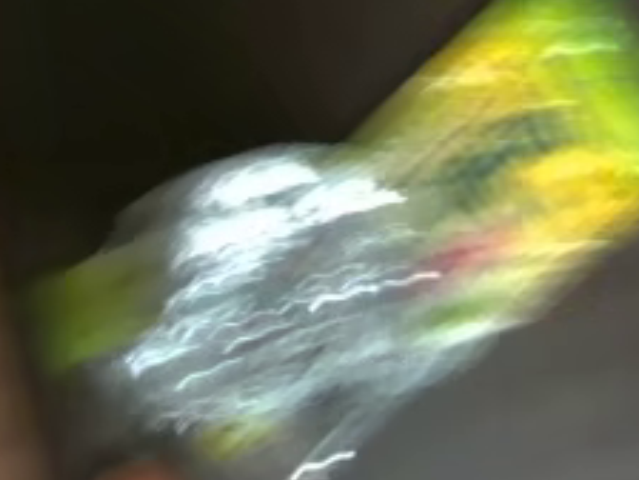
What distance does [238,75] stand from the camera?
0.230 meters

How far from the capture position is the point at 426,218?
0.736 ft

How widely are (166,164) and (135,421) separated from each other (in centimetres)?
6.3

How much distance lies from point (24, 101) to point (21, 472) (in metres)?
0.091

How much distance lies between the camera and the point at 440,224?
224mm

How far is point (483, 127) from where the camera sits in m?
0.228

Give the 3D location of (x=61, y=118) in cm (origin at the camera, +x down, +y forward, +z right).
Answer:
(-3.0, 22.7, -6.4)

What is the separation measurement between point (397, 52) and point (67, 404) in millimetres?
118

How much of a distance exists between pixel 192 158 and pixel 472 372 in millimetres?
85

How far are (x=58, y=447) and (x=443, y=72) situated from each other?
0.428 ft

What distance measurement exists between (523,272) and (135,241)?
94mm

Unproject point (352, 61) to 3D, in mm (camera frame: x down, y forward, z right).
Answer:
(-43, 231, 7)

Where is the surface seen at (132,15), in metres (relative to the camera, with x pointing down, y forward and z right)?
(-0.055, 0.231, -0.047)

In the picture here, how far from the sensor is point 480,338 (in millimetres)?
225

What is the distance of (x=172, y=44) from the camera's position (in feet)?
0.755

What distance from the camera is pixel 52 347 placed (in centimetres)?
22.1

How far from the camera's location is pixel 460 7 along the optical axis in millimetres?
233

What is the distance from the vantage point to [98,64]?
9.02 inches
